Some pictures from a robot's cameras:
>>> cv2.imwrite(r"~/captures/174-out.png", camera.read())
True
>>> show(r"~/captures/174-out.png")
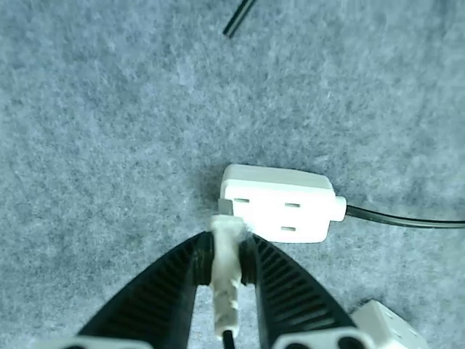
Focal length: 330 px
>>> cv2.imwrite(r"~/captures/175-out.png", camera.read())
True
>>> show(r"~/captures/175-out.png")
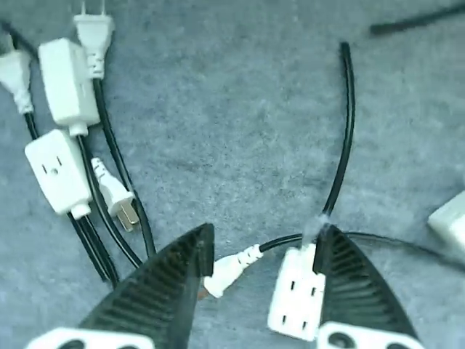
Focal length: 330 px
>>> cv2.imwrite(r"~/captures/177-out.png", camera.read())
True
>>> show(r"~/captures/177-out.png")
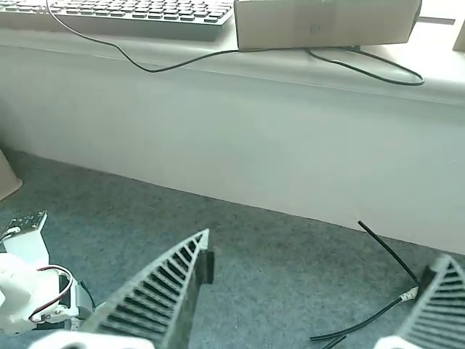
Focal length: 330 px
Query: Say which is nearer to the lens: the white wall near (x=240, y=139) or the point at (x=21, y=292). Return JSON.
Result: {"answer": "point at (x=21, y=292)"}
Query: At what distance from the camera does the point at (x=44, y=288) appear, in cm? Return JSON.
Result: {"answer_cm": 32.8}
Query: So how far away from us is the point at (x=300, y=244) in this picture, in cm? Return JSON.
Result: {"answer_cm": 50.2}
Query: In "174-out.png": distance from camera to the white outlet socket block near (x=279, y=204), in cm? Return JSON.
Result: {"answer_cm": 14.0}
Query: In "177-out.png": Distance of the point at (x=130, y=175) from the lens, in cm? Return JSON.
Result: {"answer_cm": 62.1}
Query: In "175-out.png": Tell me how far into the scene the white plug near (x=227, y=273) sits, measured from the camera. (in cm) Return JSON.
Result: {"answer_cm": 20.3}
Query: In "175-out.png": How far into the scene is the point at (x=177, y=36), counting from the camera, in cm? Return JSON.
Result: {"answer_cm": 22.4}
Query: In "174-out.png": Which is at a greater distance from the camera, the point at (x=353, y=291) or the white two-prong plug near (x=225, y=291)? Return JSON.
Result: {"answer": "point at (x=353, y=291)"}
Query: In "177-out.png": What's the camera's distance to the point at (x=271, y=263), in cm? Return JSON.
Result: {"answer_cm": 47.7}
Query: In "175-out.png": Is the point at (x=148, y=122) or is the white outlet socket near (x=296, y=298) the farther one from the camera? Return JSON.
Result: {"answer": "point at (x=148, y=122)"}
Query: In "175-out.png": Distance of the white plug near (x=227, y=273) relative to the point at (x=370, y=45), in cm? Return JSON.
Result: {"answer_cm": 16.5}
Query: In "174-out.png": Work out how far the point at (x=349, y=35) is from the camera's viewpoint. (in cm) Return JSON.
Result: {"answer_cm": 13.3}
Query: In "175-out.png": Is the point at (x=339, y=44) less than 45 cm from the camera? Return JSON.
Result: {"answer": true}
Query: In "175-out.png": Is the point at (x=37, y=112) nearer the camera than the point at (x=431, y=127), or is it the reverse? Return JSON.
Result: {"answer": "point at (x=431, y=127)"}
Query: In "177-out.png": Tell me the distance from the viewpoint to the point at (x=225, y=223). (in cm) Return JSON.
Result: {"answer_cm": 53.5}
